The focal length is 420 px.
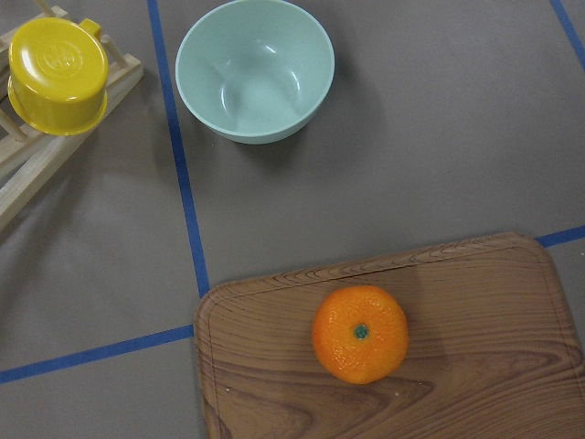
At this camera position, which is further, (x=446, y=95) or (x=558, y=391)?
(x=446, y=95)

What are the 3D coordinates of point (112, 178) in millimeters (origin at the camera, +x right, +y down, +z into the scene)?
(-166, -39, 392)

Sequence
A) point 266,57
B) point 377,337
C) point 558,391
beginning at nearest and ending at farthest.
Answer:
point 377,337 → point 558,391 → point 266,57

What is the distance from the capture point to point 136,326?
0.359 meters

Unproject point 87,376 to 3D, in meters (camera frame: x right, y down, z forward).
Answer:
(-0.169, 0.128, 0.349)

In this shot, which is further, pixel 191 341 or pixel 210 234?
pixel 210 234

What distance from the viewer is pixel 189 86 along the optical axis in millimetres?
363

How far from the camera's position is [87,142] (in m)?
0.402

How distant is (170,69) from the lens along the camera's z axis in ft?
1.376

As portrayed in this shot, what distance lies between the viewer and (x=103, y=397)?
1.131ft

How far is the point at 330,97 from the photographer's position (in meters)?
0.408

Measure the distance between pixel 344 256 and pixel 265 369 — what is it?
0.114m

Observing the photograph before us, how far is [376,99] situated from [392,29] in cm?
8.0

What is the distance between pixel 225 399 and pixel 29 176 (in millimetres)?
251

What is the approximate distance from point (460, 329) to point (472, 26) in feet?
0.973

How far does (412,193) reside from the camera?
381 millimetres

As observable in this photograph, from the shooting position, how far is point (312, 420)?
1.075ft

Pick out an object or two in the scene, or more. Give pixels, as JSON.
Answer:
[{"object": "yellow cup", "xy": [57, 62]}]
